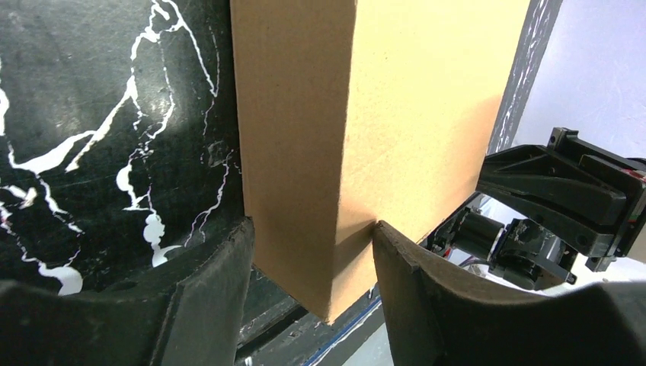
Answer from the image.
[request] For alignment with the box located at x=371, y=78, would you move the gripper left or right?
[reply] right
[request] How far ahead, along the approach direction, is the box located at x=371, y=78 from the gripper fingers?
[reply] 1.2cm
